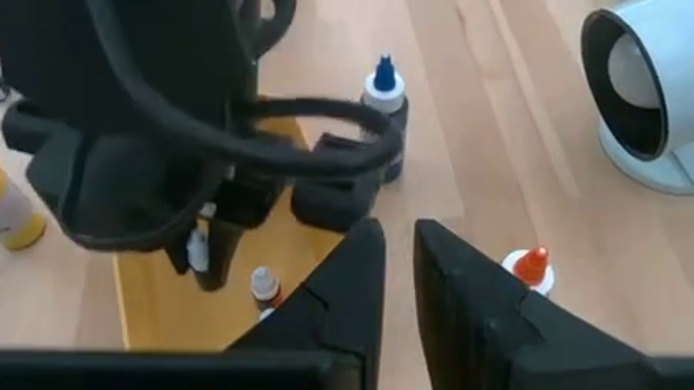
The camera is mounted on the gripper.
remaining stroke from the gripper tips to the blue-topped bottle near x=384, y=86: 255 millimetres
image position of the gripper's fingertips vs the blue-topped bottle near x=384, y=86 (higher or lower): lower
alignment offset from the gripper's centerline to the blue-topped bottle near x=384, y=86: right 14 millimetres, down 23 millimetres
